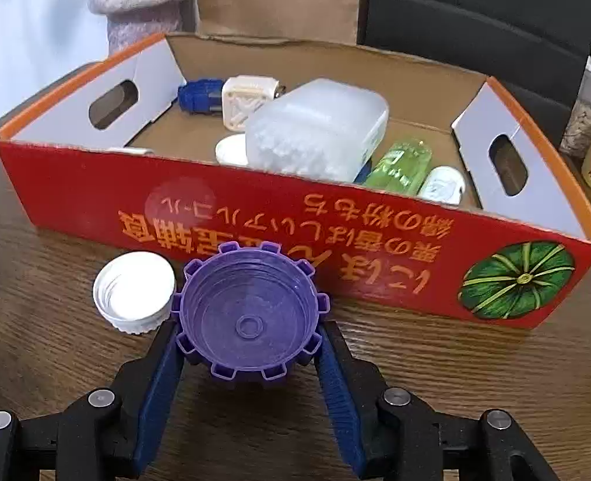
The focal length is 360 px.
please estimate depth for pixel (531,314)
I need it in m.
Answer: 0.16 meters
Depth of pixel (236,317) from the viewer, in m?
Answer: 0.12 meters
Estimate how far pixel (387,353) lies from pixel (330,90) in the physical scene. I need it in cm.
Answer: 16 centimeters
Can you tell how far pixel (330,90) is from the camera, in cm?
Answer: 21 centimeters
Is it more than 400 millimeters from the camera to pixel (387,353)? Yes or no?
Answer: no
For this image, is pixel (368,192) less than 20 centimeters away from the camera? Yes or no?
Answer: yes
